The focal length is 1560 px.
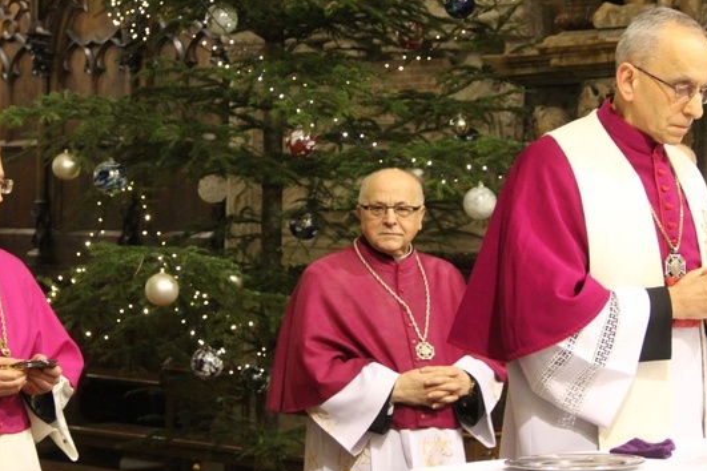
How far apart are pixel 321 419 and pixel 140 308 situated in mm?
1690

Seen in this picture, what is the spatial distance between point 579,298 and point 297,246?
4373 millimetres

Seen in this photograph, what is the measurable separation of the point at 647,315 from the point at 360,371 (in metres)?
1.43

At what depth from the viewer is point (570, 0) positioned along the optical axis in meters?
7.60

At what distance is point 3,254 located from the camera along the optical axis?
4.47 m

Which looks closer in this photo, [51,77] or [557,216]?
[557,216]

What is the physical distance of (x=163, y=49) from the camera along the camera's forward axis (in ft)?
30.6

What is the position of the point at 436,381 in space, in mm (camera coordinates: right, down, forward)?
(245, 432, 4605)

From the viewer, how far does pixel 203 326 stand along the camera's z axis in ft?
20.2

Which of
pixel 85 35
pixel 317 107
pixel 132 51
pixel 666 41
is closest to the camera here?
pixel 666 41

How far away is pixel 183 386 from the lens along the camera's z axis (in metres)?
6.52

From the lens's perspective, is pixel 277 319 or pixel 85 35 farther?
pixel 85 35

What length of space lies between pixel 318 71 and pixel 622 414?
290 centimetres

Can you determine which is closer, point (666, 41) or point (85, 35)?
point (666, 41)

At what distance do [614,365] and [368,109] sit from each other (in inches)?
181

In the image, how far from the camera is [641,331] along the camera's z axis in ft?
11.2

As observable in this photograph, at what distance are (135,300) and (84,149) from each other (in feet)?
2.17

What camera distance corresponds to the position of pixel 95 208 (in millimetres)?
7162

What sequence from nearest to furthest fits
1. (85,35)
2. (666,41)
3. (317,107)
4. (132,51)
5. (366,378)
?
1. (666,41)
2. (366,378)
3. (317,107)
4. (132,51)
5. (85,35)

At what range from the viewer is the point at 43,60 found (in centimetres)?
990

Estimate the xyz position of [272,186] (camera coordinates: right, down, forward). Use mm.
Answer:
(-337, -202, 6462)

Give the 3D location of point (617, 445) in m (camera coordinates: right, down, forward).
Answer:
(0.61, 0.48, 3.58)

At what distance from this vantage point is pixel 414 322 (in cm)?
487
